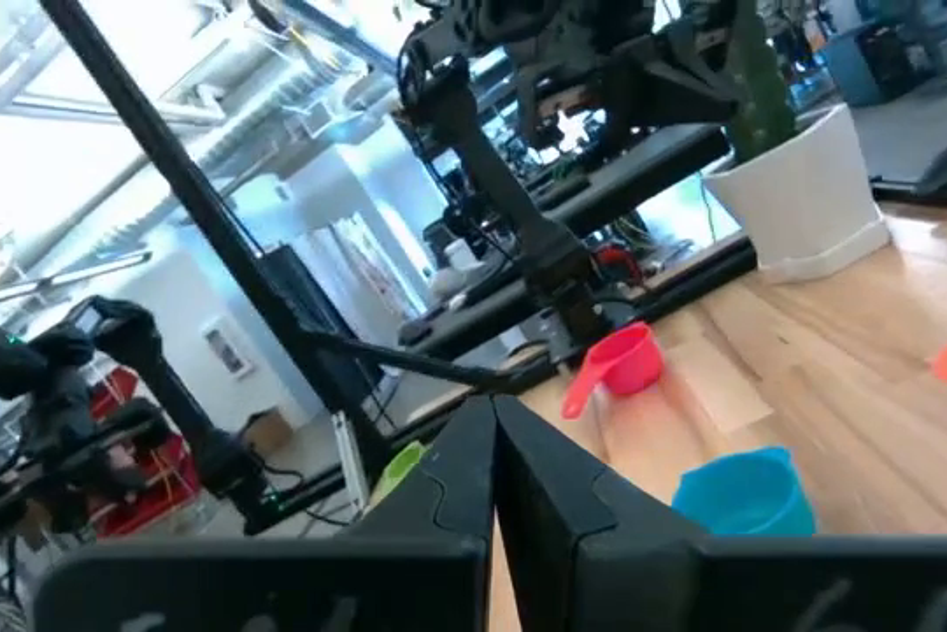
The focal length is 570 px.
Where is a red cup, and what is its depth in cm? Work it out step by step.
Position in the image: (625, 362)
Edges: (568, 387), (658, 347)
Size in the image = √((658 - 568)² + (387 - 347)²) = 98 px
Actual size ≈ 10.2 cm
Distance = focal length · actual size / size in the image = 570 · 10.2 / 98 = 59.3 cm
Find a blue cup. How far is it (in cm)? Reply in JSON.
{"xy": [740, 494], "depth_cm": 34.5}
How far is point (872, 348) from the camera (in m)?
0.422
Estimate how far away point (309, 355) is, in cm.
81.3
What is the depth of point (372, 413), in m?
0.888
